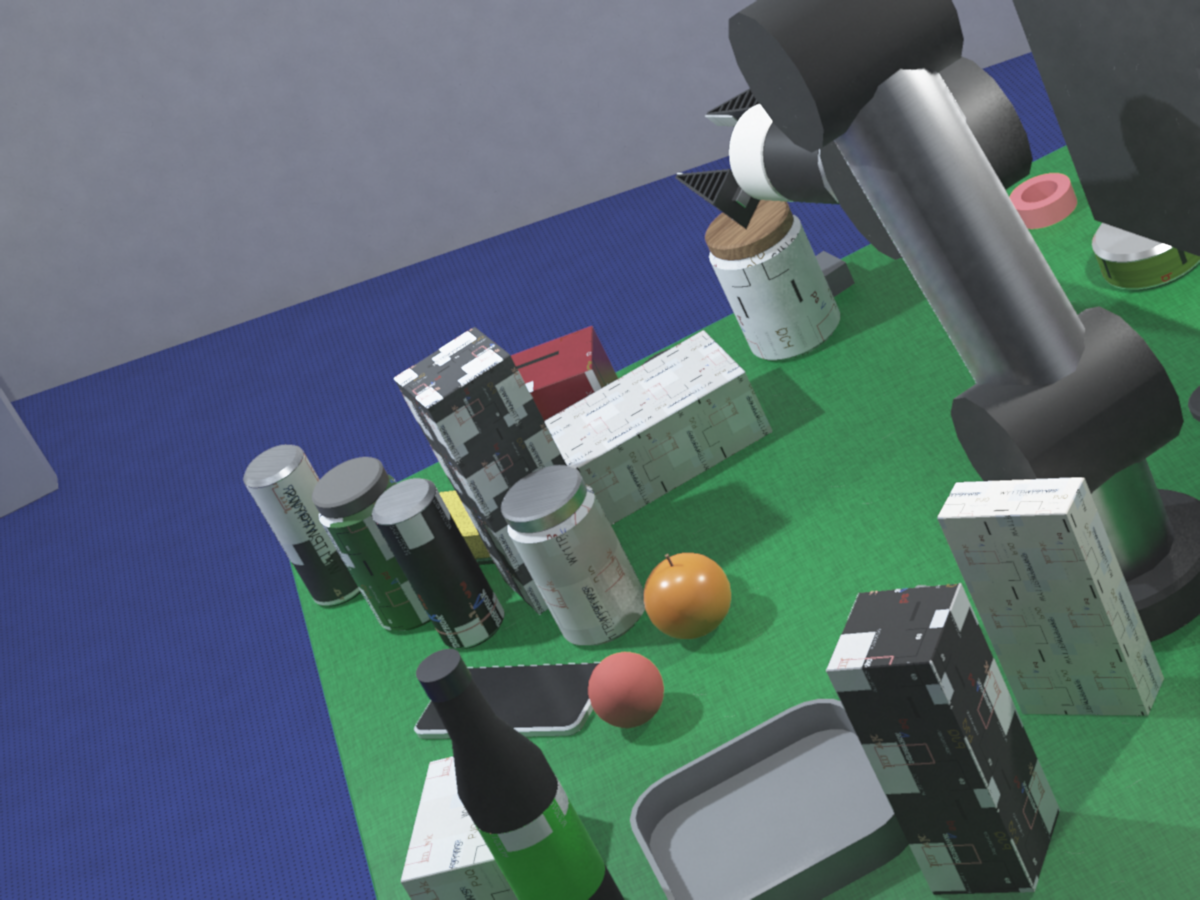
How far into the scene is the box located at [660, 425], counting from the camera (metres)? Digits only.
2.18

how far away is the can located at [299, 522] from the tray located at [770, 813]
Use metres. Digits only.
0.56

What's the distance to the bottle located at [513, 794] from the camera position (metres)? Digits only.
1.72

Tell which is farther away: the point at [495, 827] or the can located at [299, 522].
can located at [299, 522]

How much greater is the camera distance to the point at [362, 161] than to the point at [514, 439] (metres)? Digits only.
2.76

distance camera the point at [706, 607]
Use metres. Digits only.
1.99

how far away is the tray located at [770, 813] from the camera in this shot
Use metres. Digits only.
1.83

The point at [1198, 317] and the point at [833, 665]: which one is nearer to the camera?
point at [833, 665]

